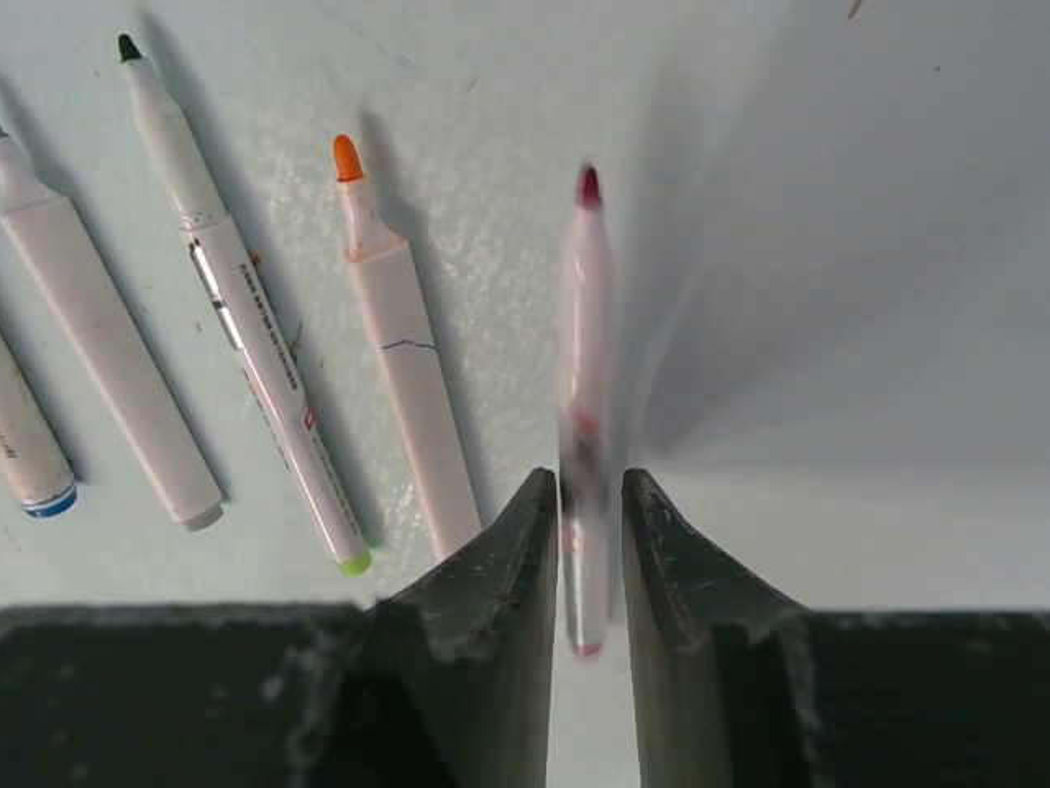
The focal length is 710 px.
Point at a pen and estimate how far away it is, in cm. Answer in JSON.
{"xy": [220, 255], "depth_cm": 13.8}
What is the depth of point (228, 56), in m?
0.12
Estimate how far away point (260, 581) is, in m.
0.22
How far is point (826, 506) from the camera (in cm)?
14.9
